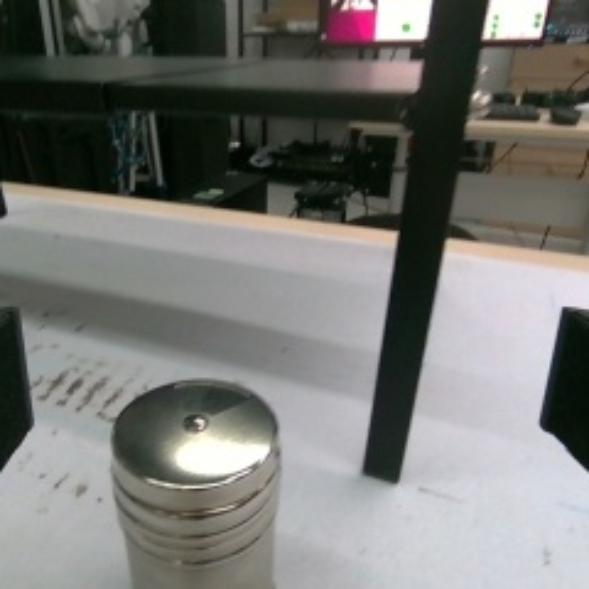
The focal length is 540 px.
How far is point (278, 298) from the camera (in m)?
0.361
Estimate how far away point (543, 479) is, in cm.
21.5
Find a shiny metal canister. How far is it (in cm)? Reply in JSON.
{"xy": [197, 430], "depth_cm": 12.7}
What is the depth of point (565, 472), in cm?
21.8
